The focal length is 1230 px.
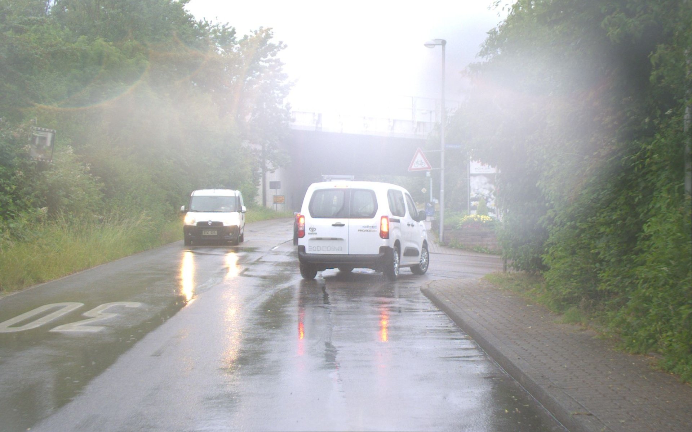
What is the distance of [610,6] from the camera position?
10.8 meters

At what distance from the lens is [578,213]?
1511cm

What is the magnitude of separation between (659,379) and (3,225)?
63.2 feet

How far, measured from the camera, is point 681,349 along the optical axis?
32.1ft

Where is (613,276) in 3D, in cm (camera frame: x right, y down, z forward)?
(268, 64, 1227)

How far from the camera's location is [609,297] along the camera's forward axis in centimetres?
1337

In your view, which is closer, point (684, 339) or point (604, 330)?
point (684, 339)

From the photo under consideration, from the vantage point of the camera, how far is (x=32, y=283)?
2083cm

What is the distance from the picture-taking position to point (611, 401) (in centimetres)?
833

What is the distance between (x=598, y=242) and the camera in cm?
1368

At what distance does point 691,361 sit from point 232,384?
143 inches

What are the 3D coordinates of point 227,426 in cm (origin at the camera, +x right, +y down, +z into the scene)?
(-76, 140, 810)

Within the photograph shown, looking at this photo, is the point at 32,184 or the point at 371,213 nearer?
the point at 371,213

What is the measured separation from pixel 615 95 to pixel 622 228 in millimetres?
1486

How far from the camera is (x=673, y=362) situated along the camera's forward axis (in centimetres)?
987

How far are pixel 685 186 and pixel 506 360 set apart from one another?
7.39 feet

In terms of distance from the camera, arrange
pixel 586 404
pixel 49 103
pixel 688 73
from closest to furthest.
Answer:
pixel 586 404
pixel 688 73
pixel 49 103

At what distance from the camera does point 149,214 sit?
114 feet

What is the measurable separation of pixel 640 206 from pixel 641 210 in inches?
2.1

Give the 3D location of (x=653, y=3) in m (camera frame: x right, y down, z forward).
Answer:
(2.29, -1.54, 9.13)

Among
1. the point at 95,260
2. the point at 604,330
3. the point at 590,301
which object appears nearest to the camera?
the point at 604,330

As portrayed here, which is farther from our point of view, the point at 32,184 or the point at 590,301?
the point at 32,184

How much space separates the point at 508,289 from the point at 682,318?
320 inches
